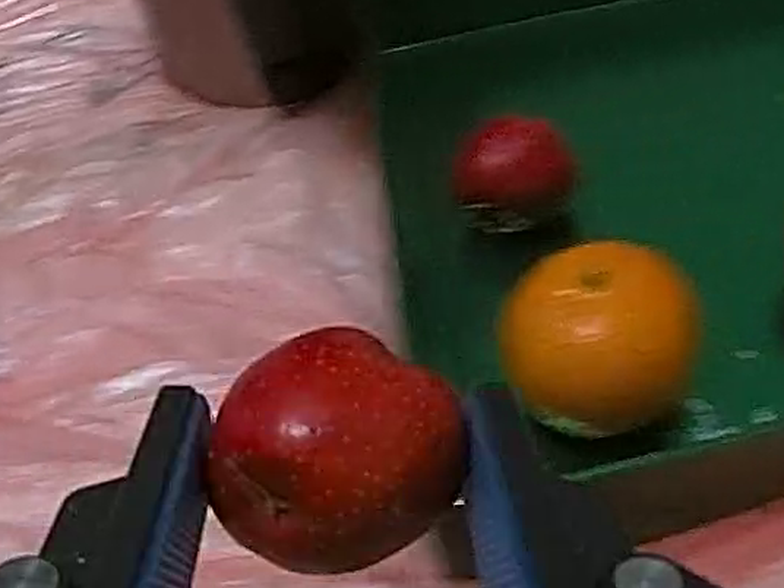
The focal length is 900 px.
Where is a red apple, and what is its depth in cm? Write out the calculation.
Location: (338, 446)
Opposite edges: (228, 390), (437, 523)
Size in pixels = √((437 − 228)² + (523 − 390)²) = 248 px
Physical size ≈ 3.1 cm
Distance = focal length × physical size ÷ size in pixels = 900 × 3.1 ÷ 248 = 11.2 cm
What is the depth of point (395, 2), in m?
0.337
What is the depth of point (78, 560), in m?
0.078
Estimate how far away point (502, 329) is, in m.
0.202
